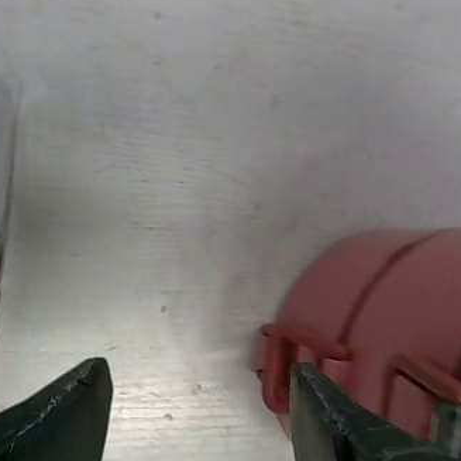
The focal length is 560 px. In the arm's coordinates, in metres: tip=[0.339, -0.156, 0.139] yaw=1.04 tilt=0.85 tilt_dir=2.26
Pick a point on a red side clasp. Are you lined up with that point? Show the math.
Red side clasp: pixel (286, 344)
Where the gripper would land, going straight down: (115, 321)
Gap right in the picture ≈ 0.070 m
Gap up in the picture ≈ -0.008 m
Picture right, in the arm's axes = (cos(yaw), sin(yaw)) = (cos(1.04), sin(1.04)) = (0.506, 0.862)
Picture up, in the arm's axes = (-sin(yaw), cos(yaw)) = (-0.862, 0.506)
Move = gap right · picture right + gap up · picture up = 0.070 · (0.506, 0.862) + (-0.008) · (-0.862, 0.506) = (0.042, 0.056) m
Target = tip + move = (0.339, -0.156) + (0.042, 0.056) = (0.381, -0.100) m
Length of the move = √(0.042² + 0.056²) = 0.070 m
Lined up (within 0.02 m)? 0.070 ≥ 0.02, so no
